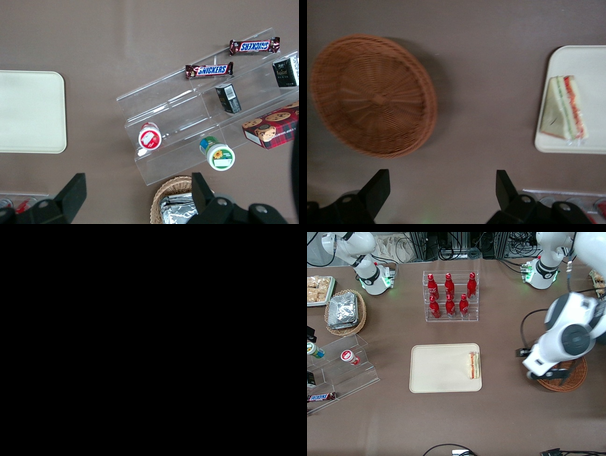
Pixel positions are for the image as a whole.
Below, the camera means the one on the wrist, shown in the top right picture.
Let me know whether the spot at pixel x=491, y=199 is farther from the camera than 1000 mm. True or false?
False
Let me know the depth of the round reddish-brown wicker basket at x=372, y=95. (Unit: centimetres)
Approximately 44.5 cm.
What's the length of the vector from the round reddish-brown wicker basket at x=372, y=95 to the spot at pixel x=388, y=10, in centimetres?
Around 19.7 cm.
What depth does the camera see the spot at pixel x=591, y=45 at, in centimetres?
The camera is 37.9 cm from the spot at pixel x=591, y=45.
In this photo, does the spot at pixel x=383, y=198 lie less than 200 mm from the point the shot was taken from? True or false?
True
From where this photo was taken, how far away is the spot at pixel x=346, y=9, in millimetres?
Looks like 387 mm.
